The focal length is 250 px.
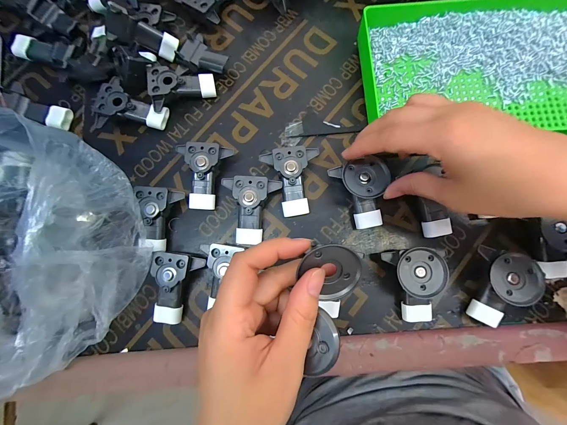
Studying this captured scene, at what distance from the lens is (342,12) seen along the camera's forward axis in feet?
0.956

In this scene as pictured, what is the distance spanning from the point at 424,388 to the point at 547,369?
0.378m

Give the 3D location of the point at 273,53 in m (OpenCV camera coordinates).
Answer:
(-0.012, -0.184, 0.285)

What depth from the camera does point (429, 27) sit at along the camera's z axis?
25.8cm

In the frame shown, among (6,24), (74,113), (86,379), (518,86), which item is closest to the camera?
(518,86)

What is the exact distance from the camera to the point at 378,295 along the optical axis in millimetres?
236

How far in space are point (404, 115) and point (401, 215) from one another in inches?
4.26

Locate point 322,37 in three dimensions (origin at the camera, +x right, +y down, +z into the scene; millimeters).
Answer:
(46, -203, 286)

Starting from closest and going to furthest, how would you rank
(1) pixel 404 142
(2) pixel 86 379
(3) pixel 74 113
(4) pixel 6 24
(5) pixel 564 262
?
(1) pixel 404 142 → (5) pixel 564 262 → (3) pixel 74 113 → (4) pixel 6 24 → (2) pixel 86 379

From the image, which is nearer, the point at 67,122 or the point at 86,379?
the point at 67,122

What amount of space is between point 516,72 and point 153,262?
15.93 inches

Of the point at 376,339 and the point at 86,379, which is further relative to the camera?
the point at 86,379

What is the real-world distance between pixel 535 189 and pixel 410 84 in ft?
0.556

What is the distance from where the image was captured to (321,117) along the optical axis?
0.878 feet

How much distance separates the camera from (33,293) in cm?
18.2

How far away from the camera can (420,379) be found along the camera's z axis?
264mm

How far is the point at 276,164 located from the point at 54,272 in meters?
0.206

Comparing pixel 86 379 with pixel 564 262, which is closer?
pixel 564 262

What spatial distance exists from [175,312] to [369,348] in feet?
0.593

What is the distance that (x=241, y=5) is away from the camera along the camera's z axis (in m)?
0.298

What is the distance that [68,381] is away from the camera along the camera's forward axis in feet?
3.358

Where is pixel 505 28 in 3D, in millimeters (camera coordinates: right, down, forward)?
(225, -186, 249)

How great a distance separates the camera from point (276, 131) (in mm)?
267
